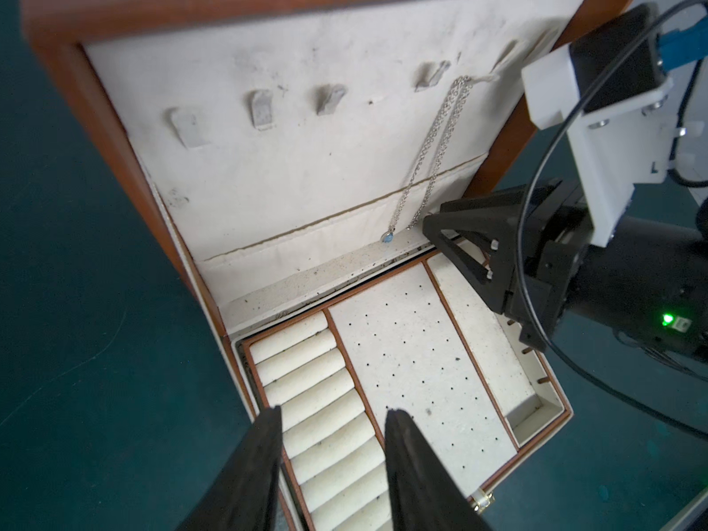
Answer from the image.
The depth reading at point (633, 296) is 15 cm.
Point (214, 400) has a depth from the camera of 23 cm.
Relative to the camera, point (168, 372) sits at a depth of 23 cm.
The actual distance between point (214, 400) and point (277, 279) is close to 11 cm.
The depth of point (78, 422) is 20 cm.
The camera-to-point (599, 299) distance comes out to 16 cm.
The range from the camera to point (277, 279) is 20 cm.
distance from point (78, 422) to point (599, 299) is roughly 34 cm
